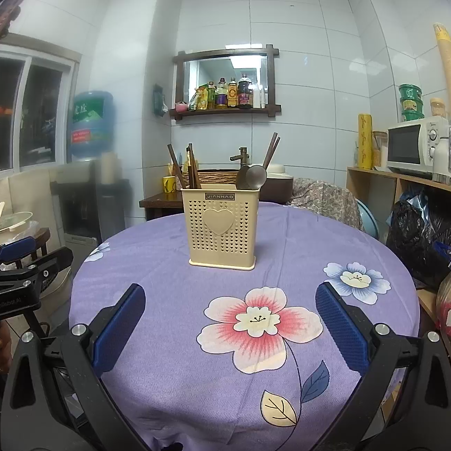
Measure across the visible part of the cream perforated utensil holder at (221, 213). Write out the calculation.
Physical size ~ 13.1 cm
Edge pixels: (186, 224), (256, 228)
Size in pixels = sqrt((256 - 186)**2 + (228 - 224)**2) = 70 px
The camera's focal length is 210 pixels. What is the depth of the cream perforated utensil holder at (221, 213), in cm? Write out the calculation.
Depth = focal length * physical size / size in pixels = 210 * 13.1 / 70 = 39.3 cm
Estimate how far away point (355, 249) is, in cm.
46.4
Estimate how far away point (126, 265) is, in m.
0.406
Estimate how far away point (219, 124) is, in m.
1.369
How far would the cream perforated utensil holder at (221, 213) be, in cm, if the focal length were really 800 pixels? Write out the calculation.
Depth = focal length * physical size / size in pixels = 800 * 13.1 / 70 = 149.7 cm
